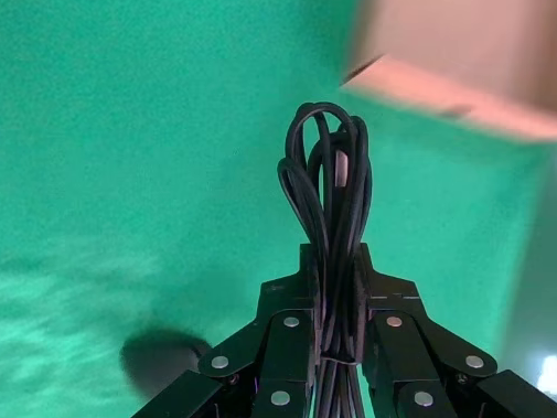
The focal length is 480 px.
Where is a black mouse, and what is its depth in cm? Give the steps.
Pixel: (160, 362)
Endpoints: (126, 377), (192, 335)
Apparent span = √((192 − 126)² + (377 − 335)²) = 78 px
True span ≈ 5.3 cm
Depth = focal length × true span ÷ apparent span = 480 × 5.3 ÷ 78 = 32.6 cm
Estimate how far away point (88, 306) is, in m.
0.32
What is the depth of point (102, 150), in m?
0.31
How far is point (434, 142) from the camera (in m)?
0.38
